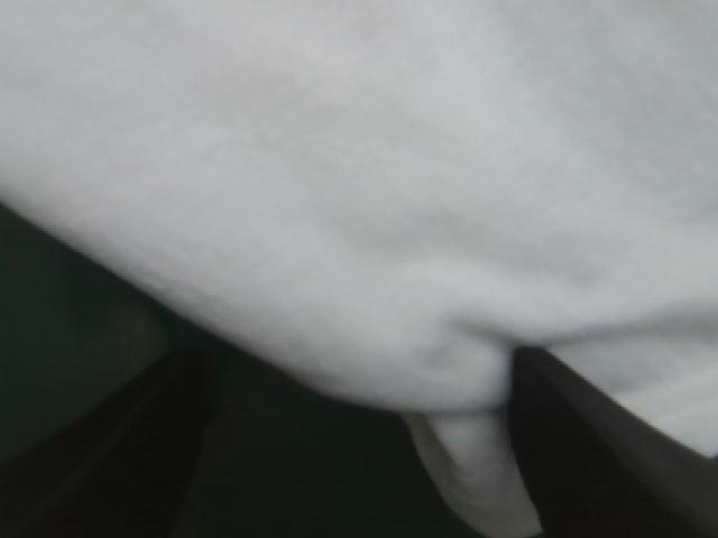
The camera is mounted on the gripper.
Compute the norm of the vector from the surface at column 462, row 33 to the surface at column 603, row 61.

roughly 1.1 inches

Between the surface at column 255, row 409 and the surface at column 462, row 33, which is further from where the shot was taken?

The surface at column 255, row 409 is the more distant one.

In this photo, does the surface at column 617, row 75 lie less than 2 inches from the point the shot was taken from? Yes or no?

No

